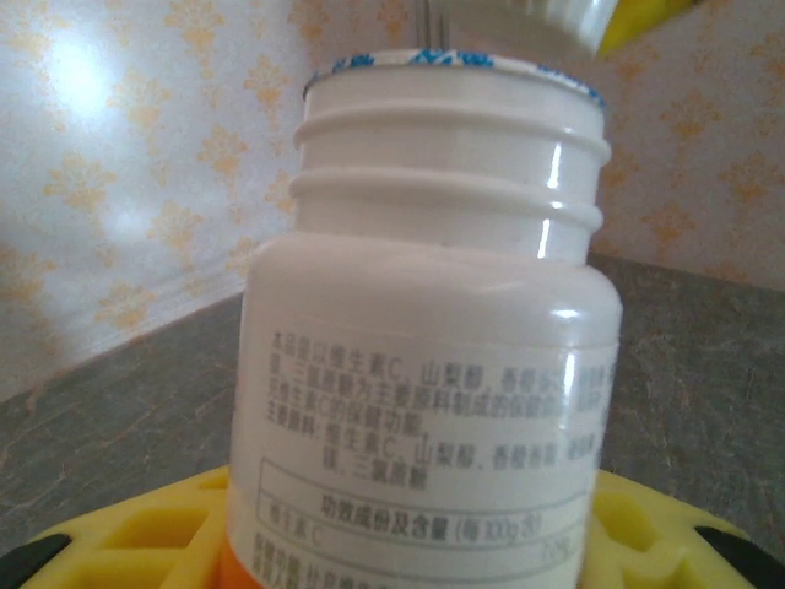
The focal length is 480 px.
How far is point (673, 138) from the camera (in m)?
0.543
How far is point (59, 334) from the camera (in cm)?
44.1
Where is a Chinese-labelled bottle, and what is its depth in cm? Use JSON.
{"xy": [429, 368], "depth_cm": 4.8}
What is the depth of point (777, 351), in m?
0.398
